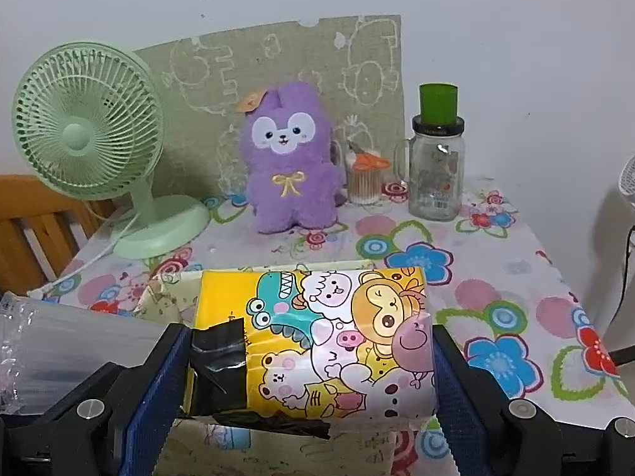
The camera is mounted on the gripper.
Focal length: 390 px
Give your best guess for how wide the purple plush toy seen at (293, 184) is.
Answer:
12.1 centimeters
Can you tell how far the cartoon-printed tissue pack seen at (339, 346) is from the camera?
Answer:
10.7 centimeters
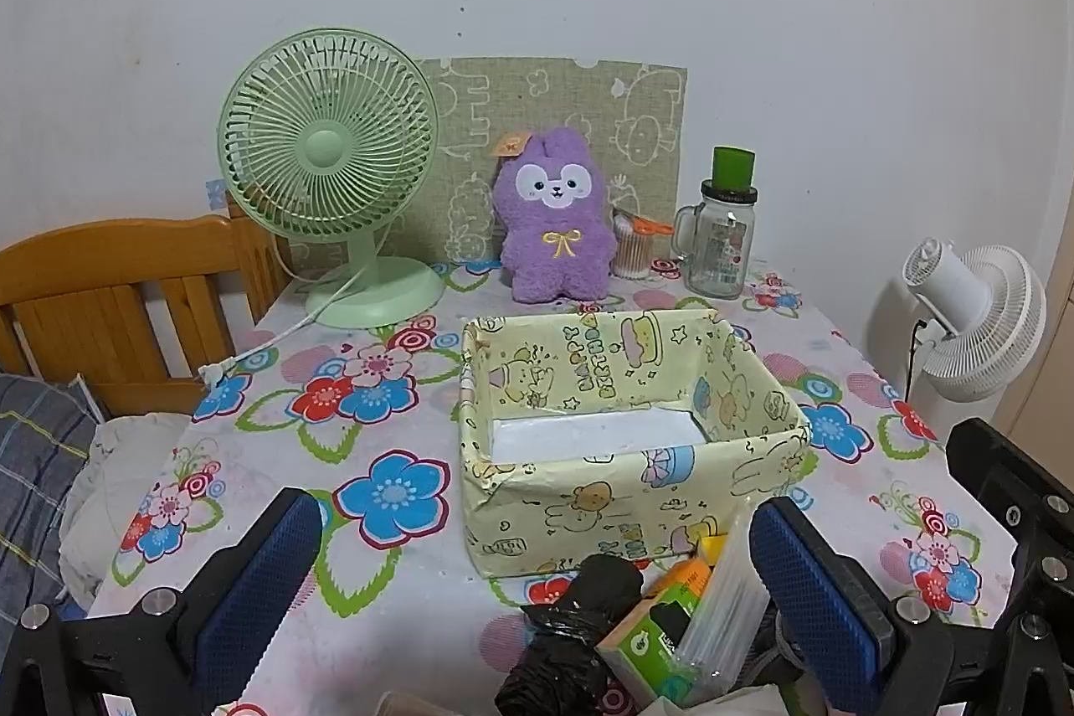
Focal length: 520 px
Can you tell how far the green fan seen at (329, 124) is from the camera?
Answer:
40.1 centimeters
